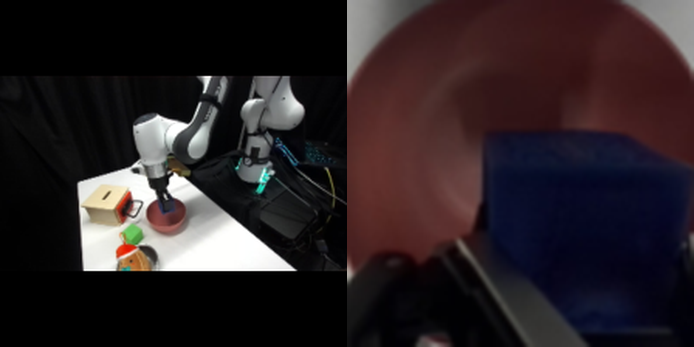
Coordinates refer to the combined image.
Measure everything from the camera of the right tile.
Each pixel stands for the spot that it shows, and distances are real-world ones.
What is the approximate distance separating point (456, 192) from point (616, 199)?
0.465 feet

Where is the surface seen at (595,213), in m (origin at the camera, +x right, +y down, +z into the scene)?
(0.020, 0.011, 0.116)

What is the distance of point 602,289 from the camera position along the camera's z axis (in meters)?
0.121

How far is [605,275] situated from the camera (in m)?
0.120

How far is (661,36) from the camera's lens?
0.616ft

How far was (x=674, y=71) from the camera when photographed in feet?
0.649

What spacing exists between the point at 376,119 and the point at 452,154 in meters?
0.053

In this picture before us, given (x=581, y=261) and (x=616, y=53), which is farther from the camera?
(x=616, y=53)

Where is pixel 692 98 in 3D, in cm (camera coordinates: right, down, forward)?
(7.7, -3.4, 20.0)

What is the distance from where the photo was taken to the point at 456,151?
0.236m

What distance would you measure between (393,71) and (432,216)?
0.290 feet

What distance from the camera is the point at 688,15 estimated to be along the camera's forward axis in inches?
9.63

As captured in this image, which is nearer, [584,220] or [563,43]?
[584,220]

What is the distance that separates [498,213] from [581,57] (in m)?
0.135

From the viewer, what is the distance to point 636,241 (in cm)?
11.9

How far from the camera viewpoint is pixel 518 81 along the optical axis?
23.2 centimetres
